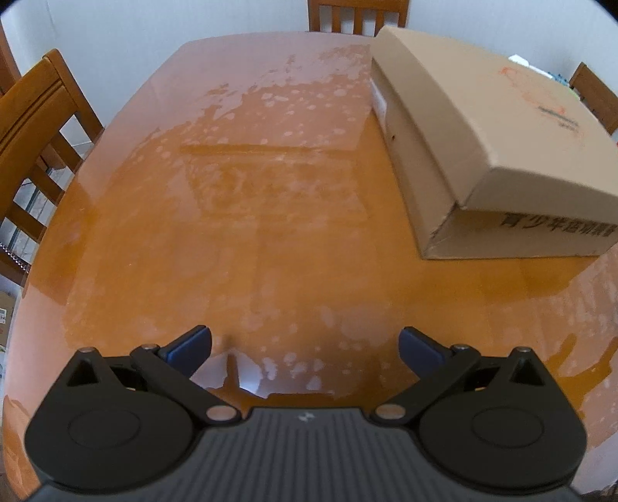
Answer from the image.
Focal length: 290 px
Input: Camera-to-point at [99, 103] range? Roughly is fine. Say it as you would aloud.
Output: One hundred twelve centimetres.
Input: What's the distance from my viewpoint to the table located at [240, 216]? Roughly is fine. Say it as you would aloud.
Output: Twenty-two centimetres.
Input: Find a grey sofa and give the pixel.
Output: Not in this picture.
